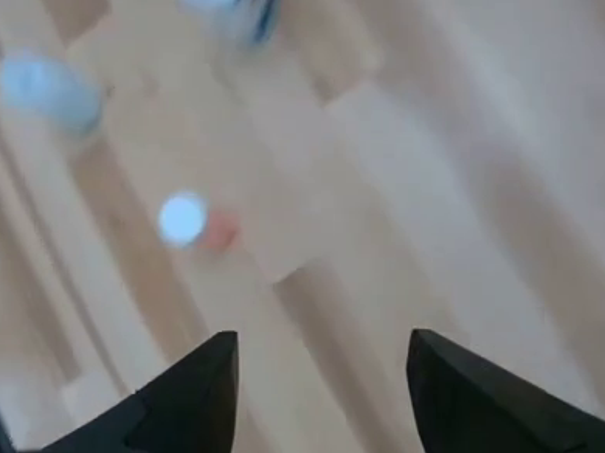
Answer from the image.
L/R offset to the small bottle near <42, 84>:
15.5 centimeters left
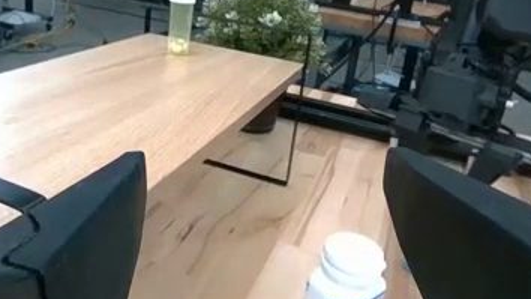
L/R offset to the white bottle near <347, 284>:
7.1 centimeters right
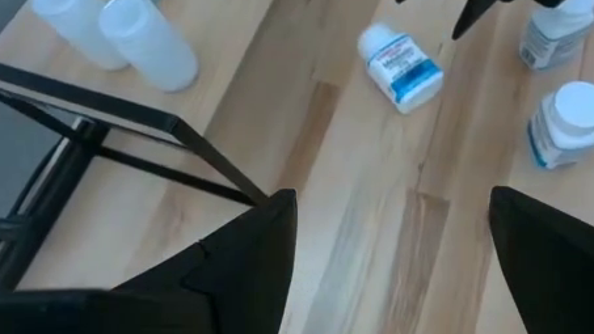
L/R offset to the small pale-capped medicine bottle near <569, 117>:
14.8 centimeters right
